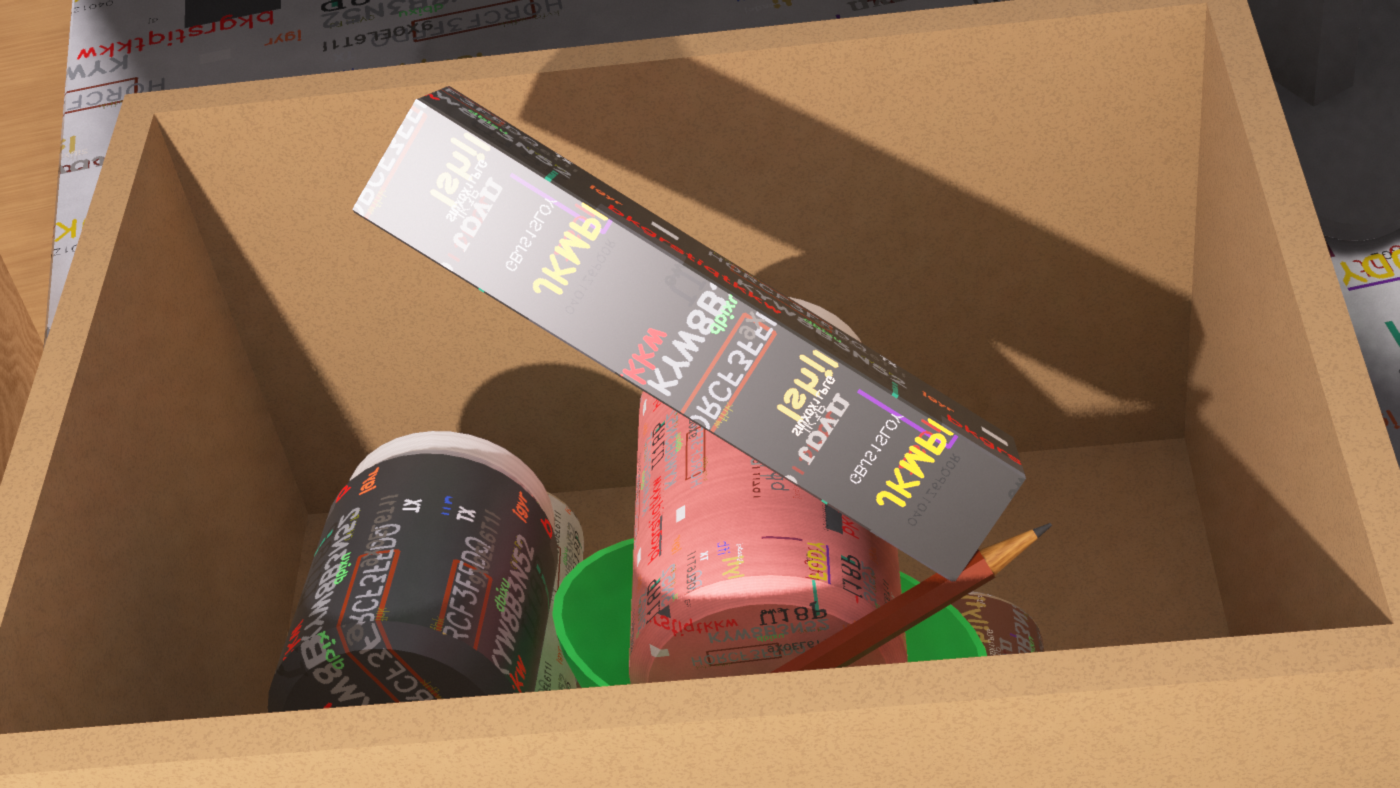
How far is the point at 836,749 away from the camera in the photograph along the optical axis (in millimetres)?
544

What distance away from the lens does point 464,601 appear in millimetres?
660

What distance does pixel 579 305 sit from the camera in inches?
23.88

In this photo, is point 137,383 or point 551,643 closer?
point 137,383

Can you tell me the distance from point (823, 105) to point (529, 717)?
29.5cm

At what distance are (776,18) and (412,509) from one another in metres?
0.519

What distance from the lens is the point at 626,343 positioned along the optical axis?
0.608 meters

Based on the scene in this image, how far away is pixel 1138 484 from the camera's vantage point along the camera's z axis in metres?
0.861

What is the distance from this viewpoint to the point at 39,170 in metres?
2.184

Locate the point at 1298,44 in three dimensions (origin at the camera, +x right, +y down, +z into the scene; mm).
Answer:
(282, -165, 994)

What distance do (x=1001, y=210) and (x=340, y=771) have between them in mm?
357

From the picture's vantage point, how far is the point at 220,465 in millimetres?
795

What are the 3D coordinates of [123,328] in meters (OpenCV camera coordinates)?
(-0.193, -0.022, 0.706)

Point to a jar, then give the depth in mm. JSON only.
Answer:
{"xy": [424, 581], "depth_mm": 660}

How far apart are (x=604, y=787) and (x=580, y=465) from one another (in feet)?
1.114

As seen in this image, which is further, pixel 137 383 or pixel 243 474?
pixel 243 474

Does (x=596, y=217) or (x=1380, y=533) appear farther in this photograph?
(x=596, y=217)

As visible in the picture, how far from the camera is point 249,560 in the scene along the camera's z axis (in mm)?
820
